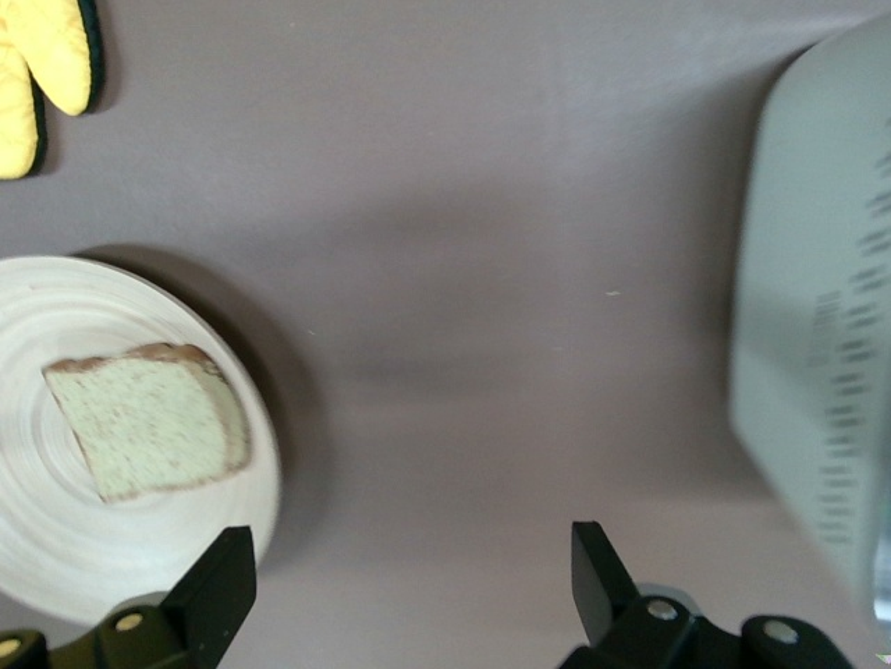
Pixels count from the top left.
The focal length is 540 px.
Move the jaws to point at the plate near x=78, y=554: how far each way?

left: 31 cm / down: 16 cm

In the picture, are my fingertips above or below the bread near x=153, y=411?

below

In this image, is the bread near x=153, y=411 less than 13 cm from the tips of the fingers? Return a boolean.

false

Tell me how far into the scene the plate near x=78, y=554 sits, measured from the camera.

46 cm

